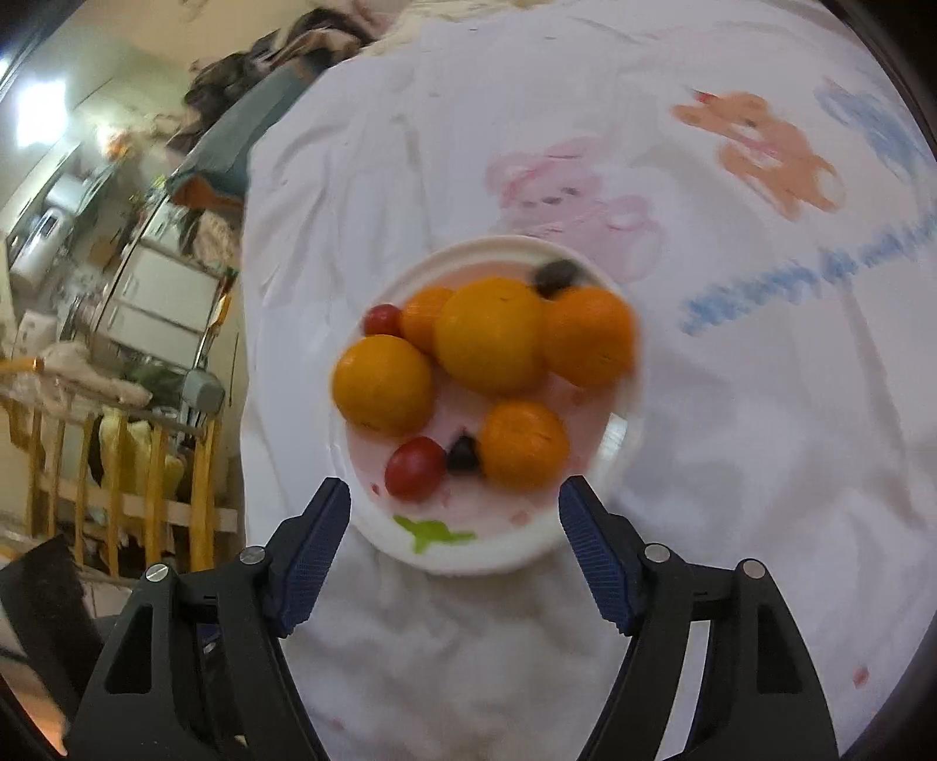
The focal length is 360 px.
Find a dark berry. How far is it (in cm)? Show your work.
Location: (463, 453)
Endpoints: (462, 434), (462, 473)
Span in the image = 473 - 434 = 39 px
Actual span: about 2.0 cm
Depth = focal length * actual span / span in the image = 360 * 2.0 / 39 = 18.5 cm
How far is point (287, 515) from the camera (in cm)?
23.7
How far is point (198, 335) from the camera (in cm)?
199.5
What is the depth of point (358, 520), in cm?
19.3
